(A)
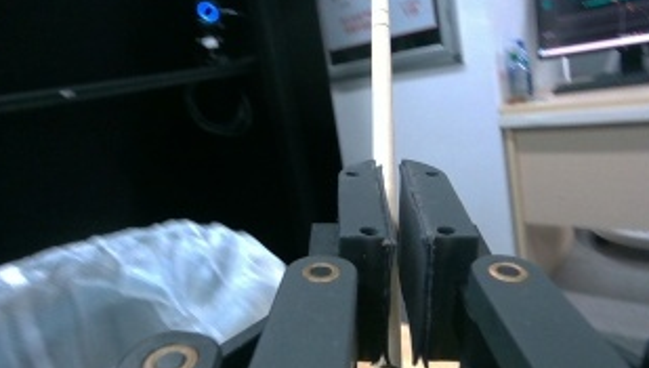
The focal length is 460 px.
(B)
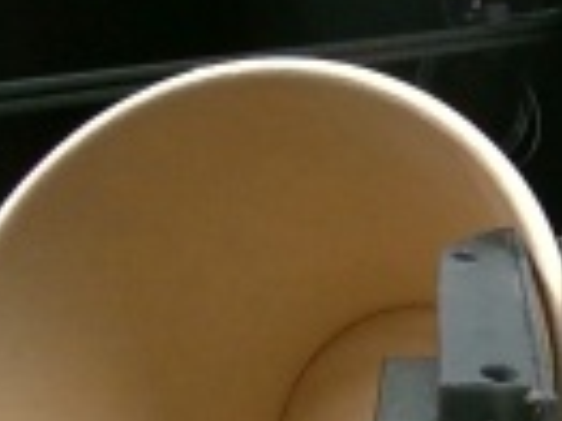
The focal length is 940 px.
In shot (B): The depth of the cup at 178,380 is 0.19 m.
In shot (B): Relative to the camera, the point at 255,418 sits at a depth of 0.20 m.
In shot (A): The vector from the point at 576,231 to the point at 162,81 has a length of 1.81 m.
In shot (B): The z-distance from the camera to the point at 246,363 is 0.20 m.
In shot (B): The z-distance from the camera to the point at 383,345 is 0.20 m.
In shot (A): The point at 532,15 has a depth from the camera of 1.65 m.
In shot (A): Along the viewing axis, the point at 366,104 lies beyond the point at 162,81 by 0.37 m.
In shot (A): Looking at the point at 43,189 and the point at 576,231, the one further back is the point at 576,231.
